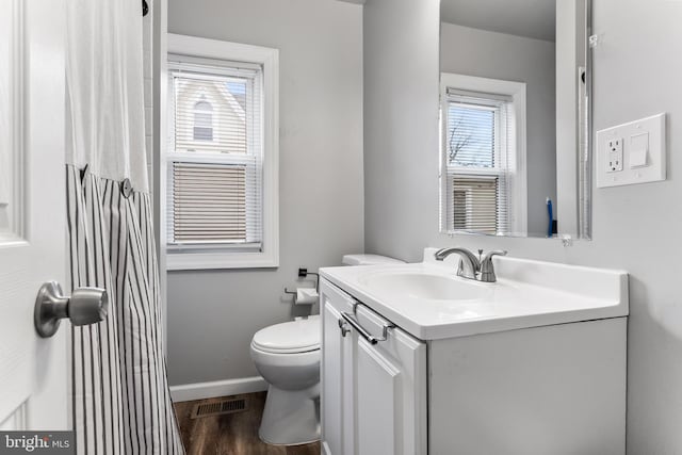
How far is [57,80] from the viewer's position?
0.49 metres

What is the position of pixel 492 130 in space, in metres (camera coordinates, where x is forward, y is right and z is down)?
(1.25, 0.55, -0.35)

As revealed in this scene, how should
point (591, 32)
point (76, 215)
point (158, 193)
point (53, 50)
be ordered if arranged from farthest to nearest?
point (158, 193) > point (591, 32) > point (76, 215) > point (53, 50)

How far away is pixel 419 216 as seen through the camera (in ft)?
5.48

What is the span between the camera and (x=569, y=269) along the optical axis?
89 centimetres

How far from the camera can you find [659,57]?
0.72 metres

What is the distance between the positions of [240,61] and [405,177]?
1.23 metres

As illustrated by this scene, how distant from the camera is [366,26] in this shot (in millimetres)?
2258

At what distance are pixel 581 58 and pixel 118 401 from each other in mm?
1390

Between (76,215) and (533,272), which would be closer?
(76,215)

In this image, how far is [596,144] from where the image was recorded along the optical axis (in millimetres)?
860

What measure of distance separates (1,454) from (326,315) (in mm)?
1014

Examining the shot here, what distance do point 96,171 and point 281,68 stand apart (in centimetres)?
158

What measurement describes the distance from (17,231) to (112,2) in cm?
85

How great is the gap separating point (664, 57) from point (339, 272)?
1.01 metres

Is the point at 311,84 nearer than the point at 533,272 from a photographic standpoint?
No

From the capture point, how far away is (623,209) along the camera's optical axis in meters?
0.79

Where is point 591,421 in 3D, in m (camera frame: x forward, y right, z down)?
(0.75, 0.55, 0.42)

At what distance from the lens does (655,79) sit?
28.6 inches

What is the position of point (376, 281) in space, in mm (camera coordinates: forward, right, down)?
(1211, 125, 190)

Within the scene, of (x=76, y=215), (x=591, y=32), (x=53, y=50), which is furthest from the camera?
(x=591, y=32)

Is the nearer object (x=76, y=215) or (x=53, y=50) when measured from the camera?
(x=53, y=50)

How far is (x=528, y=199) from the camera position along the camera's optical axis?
108 centimetres
